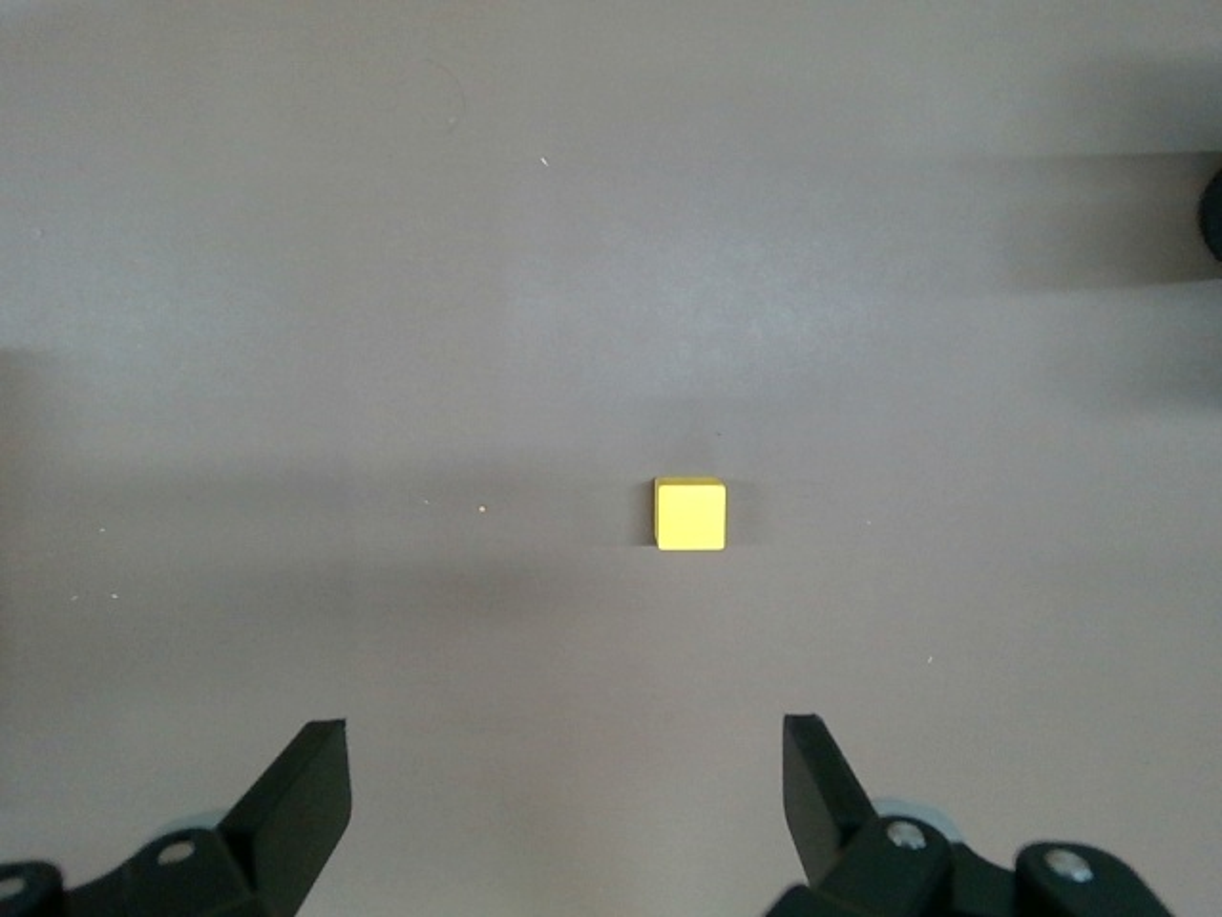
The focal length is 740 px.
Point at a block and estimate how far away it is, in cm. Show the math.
Pixel: (692, 514)
Edges: (653, 514), (726, 514)
Span in pixels = 726 - 653 = 73 px
Physical span: about 5.4 cm
Distance from the camera = focal length * physical span / span in pixels = 740 * 5.4 / 73 = 54.7 cm
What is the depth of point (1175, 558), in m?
0.607
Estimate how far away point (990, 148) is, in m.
0.569
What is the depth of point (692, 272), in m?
0.579
